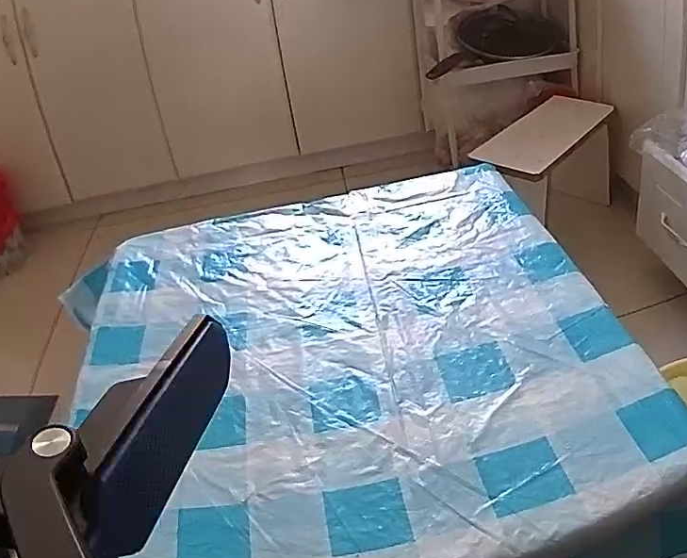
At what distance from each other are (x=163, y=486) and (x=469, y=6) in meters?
1.458

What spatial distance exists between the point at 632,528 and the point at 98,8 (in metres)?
1.574

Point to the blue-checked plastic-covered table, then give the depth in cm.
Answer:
(388, 393), 47.0 cm

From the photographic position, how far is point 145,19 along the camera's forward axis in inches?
53.92

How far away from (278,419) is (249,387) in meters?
0.048

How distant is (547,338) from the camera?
0.475 m

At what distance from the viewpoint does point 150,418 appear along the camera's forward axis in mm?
96

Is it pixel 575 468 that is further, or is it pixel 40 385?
pixel 40 385

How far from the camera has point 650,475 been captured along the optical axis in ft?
1.122

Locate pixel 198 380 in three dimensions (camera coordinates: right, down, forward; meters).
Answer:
(-0.029, 0.021, 0.113)

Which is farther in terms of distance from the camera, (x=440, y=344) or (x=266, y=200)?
(x=266, y=200)

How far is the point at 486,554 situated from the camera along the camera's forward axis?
335 millimetres

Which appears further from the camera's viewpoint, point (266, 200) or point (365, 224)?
point (266, 200)

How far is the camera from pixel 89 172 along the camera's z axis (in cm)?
161.3

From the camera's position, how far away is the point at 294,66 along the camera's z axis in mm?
1485

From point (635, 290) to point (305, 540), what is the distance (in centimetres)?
94.8

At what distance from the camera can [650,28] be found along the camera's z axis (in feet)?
3.105

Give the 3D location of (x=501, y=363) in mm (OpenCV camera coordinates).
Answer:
(128, 73, 467)
